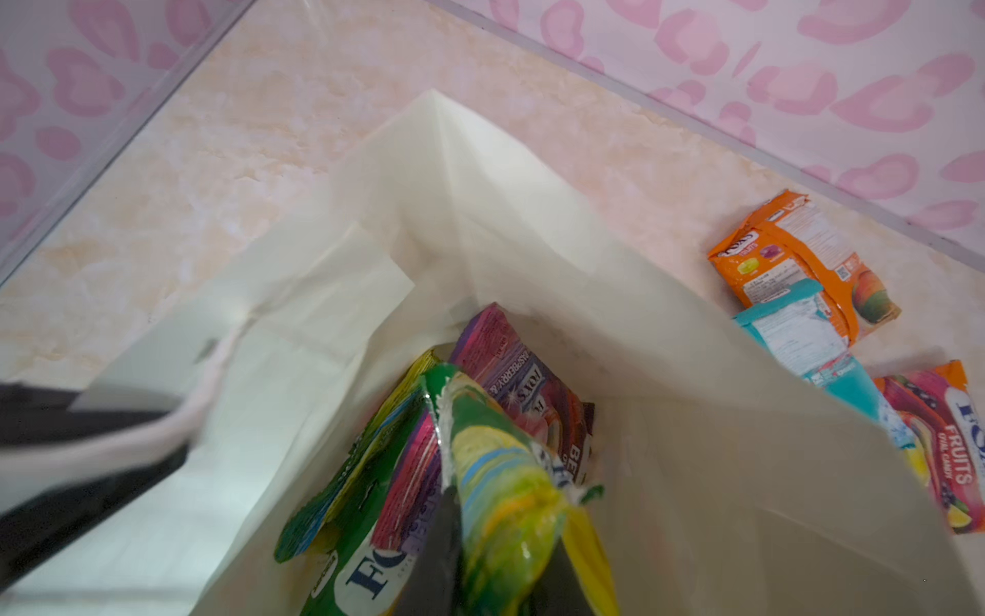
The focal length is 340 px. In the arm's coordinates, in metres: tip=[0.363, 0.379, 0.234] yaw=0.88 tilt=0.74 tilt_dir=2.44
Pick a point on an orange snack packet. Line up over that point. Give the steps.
Orange snack packet: pixel (785, 247)
Where the gripper would land: (485, 507)
Error right in the picture ≈ 0.284 m
Error up in the picture ≈ 0.161 m
Picture right, in the arm's axes = (cos(yaw), sin(yaw)) = (cos(0.88), sin(0.88)) = (0.637, 0.771)
Picture up, in the arm's axes = (-sin(yaw), cos(yaw)) = (-0.771, 0.637)
Move = error right × picture right + error up × picture up = 0.284 × (0.637, 0.771) + 0.161 × (-0.771, 0.637) = (0.057, 0.322) m
New position = tip + move = (0.363, 0.379) + (0.057, 0.322) = (0.420, 0.701) m
Distance to move = √(0.057² + 0.322²) = 0.327 m
Lined up to begin with (within 0.02 m)? 0.327 ≥ 0.02, so no
